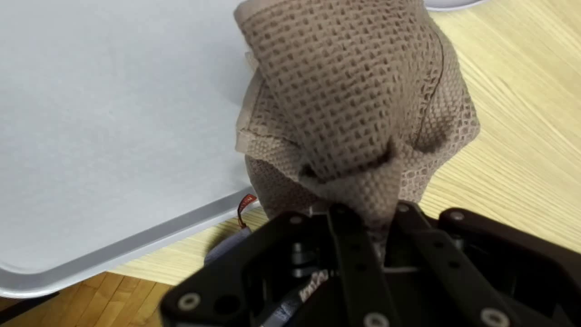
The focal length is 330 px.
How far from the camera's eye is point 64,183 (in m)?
0.327

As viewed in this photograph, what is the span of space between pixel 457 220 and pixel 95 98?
310 millimetres

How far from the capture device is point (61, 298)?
48.16 inches

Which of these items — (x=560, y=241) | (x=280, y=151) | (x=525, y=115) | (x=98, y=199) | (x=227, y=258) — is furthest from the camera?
(x=560, y=241)

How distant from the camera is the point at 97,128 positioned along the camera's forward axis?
313 mm

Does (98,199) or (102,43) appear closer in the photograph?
(102,43)

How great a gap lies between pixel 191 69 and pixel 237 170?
0.116 metres

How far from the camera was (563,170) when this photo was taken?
0.492m

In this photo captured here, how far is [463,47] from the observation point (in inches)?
14.51

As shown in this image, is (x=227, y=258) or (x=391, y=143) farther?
(x=391, y=143)

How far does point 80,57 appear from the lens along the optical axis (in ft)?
0.934

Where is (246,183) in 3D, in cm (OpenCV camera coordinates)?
(-5.3, 2.7, 37.4)

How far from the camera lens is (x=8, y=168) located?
1.016 feet

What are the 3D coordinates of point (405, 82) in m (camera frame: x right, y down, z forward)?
(0.044, -0.030, 0.131)

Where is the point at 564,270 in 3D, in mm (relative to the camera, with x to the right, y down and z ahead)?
(74, 30, 90)

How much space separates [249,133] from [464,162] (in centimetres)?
37.4

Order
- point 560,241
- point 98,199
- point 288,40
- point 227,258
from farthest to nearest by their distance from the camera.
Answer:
1. point 560,241
2. point 98,199
3. point 288,40
4. point 227,258

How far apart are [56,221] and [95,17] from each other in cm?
20.9

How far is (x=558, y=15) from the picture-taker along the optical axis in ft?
1.243

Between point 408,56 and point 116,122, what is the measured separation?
0.923 ft

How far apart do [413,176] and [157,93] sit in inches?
9.93

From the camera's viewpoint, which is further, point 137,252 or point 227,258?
point 137,252

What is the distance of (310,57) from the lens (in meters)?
0.126
